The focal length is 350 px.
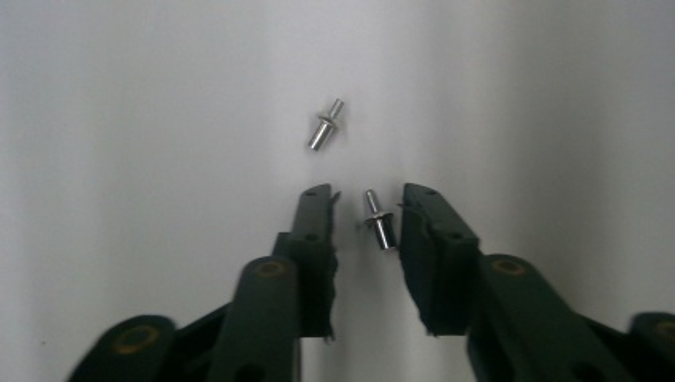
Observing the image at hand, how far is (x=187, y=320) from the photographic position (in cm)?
11.6

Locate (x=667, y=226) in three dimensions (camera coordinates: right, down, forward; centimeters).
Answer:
(10.4, 1.1, 10.9)

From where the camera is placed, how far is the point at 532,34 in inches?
4.18

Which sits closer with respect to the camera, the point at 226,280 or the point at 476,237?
the point at 476,237

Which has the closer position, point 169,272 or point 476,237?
point 476,237

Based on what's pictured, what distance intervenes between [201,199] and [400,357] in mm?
84

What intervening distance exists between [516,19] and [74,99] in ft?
0.471

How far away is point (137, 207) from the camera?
0.114 meters

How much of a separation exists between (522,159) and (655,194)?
0.140 feet

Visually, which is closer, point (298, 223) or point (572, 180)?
point (298, 223)

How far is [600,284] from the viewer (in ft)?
0.363

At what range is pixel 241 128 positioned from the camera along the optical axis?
11.1 cm

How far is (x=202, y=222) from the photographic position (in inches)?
4.47

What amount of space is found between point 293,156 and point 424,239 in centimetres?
5.3

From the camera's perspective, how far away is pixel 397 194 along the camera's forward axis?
4.36 inches

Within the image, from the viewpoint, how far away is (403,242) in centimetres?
10.3

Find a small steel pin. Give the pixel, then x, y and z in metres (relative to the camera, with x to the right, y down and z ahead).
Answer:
(379, 220), at (0.013, 0.009, 0.108)

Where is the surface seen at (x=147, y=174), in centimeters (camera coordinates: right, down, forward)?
(-6.2, -0.5, 11.3)
